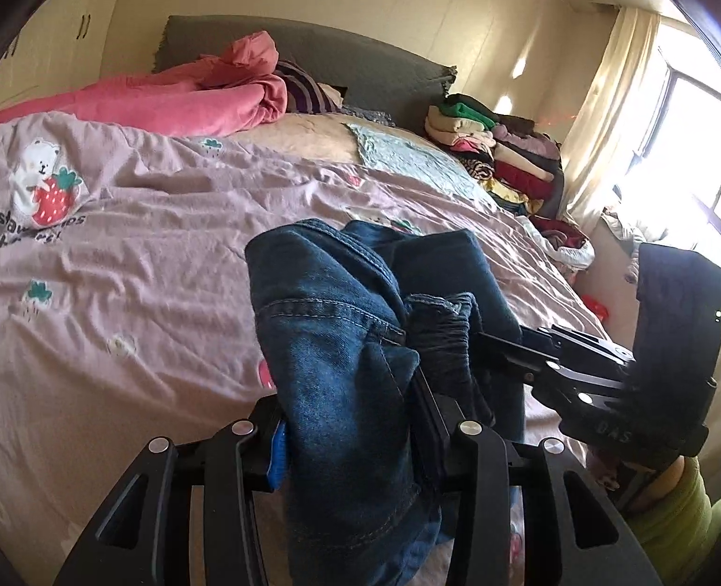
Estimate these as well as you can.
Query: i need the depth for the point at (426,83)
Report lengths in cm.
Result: 164.0 centimeters, roughly.
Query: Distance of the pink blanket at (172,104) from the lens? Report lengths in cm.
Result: Estimated at 46.4 centimeters.
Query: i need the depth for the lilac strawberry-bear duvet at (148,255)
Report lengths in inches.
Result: Somewhere near 9.6 inches.
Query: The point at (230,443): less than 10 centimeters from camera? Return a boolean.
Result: True
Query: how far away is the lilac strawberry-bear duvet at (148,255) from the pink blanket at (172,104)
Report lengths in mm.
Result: Straight line: 513 millimeters.
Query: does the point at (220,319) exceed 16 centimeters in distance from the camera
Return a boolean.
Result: True
